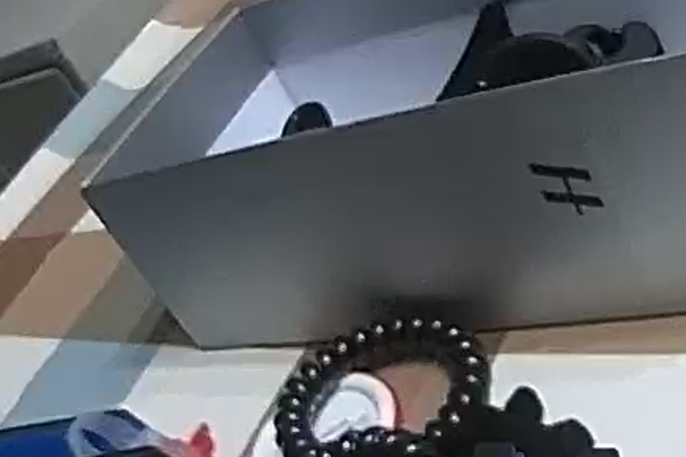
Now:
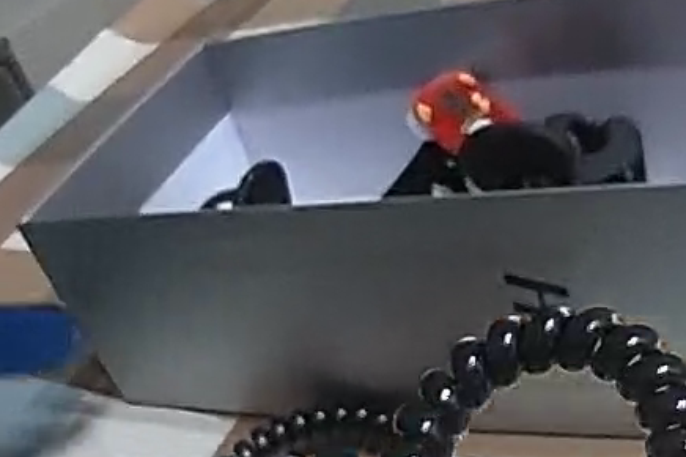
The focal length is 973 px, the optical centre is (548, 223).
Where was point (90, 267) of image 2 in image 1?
[151, 221]
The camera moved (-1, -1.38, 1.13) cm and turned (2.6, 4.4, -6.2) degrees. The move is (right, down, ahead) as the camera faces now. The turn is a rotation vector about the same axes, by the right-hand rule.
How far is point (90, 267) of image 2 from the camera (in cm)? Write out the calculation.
In image 1: (151, 221)
Lens distortion: too large to triangulate
Estimated depth ≈ 22.3 cm
